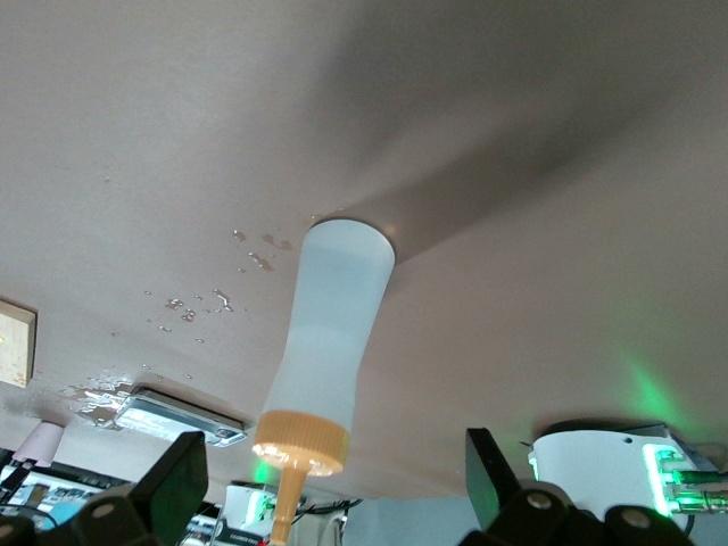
Work out whether the sauce bottle at [330, 341] or the spot at pixel [493, 358] is the more distant one.
=> the spot at pixel [493, 358]
what is distance of the spot at pixel [84, 66] to the camera
Answer in millimetres. A rough figure will do.
=> 248 mm
Say the depth of the spot at pixel [75, 241]. Answer in millimetres. A rough figure will do.
=> 396 mm
How far does the camera sit from the spot at pixel [22, 421] (millimetres)? A rough figure will do.
=> 1135 mm
Depth order question: does the spot at pixel [329, 82] come after the spot at pixel [352, 159] going away from the camera?
=> no
